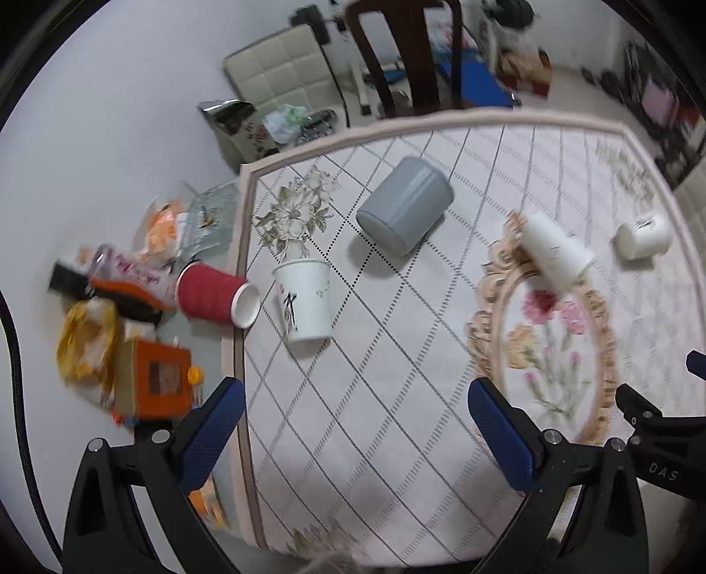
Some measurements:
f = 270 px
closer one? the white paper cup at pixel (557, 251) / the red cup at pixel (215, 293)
Between the red cup at pixel (215, 293) and the white paper cup at pixel (557, 251), the nearer to the camera turns out to be the white paper cup.
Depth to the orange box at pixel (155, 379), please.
Measured from the camera, the orange box at pixel (155, 379) is 30.3 cm away.
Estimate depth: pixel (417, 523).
The camera sees pixel (417, 523) at a depth of 23.2 cm.
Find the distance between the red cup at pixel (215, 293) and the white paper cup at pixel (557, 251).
Going straight from the red cup at pixel (215, 293) to the white paper cup at pixel (557, 251) covers 41.2 cm.
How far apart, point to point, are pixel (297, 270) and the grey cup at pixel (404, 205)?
The distance separating pixel (297, 270) and the grey cup at pixel (404, 205) is roughly 13.6 cm.
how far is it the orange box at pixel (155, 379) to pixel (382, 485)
As the crow flies, the orange box at pixel (155, 379) to pixel (382, 485) is 34.3 cm.
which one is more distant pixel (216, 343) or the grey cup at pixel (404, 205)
Between pixel (216, 343) and the grey cup at pixel (404, 205), the one lying at greater depth is pixel (216, 343).
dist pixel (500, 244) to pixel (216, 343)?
Measured point to point, pixel (500, 244) and pixel (216, 343) are 43.2 cm apart.
